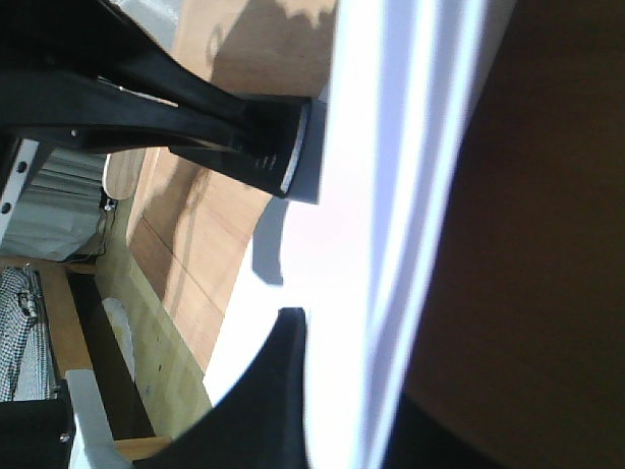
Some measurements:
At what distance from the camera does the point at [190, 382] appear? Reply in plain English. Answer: The estimated depth of the point at [190, 382] from the camera is 176.7 cm.
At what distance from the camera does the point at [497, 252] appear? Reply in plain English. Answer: The estimated depth of the point at [497, 252] from the camera is 14.9 cm.
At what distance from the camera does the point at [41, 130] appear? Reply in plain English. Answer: The estimated depth of the point at [41, 130] from the camera is 15.0 cm.
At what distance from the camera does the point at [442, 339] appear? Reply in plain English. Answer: The estimated depth of the point at [442, 339] from the camera is 16.1 cm.
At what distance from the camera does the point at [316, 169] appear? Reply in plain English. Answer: The estimated depth of the point at [316, 169] from the camera is 14.7 cm.
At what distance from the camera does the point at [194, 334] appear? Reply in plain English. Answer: The estimated depth of the point at [194, 334] from the camera is 32.1 cm.
